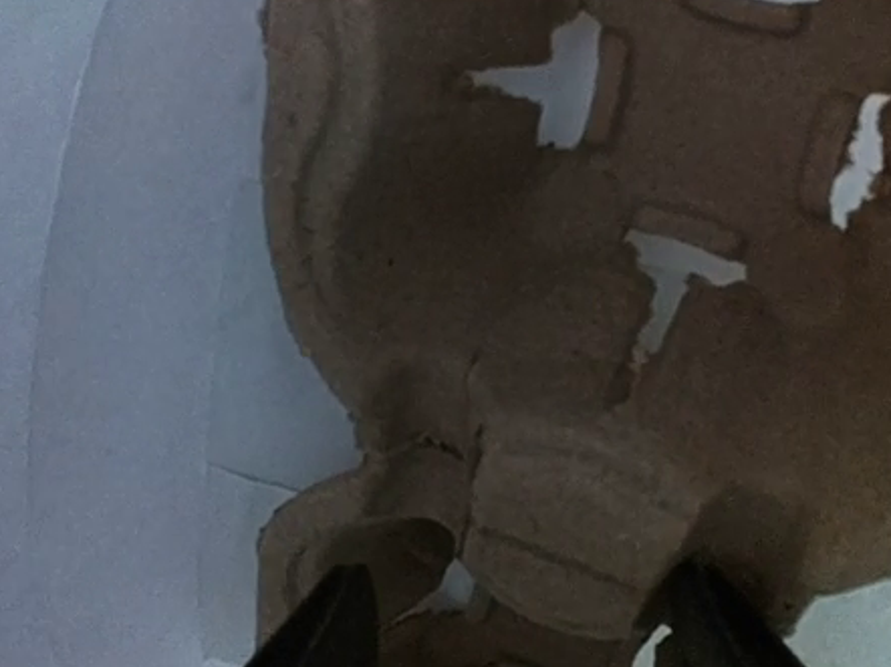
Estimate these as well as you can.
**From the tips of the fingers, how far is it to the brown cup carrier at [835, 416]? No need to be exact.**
about 2 in

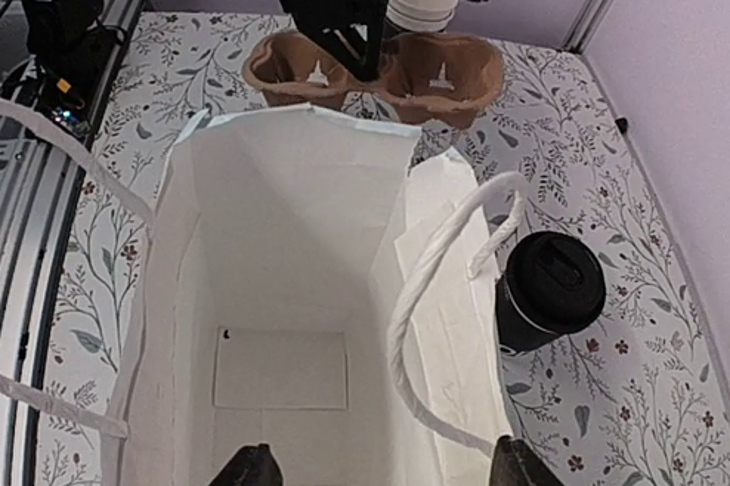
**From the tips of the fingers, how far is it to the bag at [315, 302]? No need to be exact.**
about 11 in

